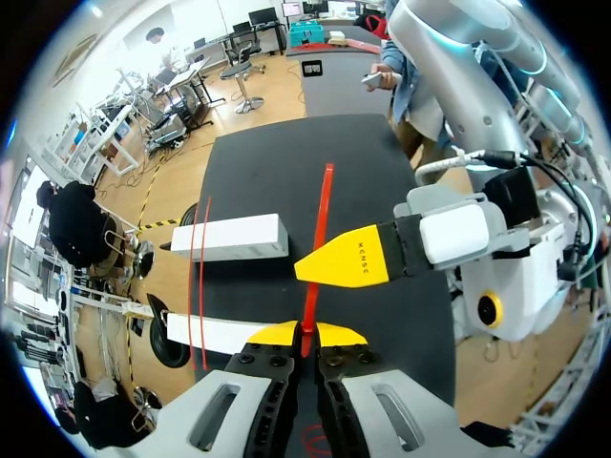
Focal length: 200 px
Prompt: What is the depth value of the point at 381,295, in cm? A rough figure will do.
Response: 43 centimeters

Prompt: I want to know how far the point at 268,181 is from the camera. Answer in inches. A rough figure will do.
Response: 23 inches

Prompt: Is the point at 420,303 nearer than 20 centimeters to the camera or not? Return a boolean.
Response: false

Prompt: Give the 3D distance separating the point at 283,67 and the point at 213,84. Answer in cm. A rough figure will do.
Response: 132 centimeters

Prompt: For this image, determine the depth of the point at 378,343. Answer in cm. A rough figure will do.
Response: 39 centimeters

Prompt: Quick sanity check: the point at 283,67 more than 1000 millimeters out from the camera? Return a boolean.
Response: true

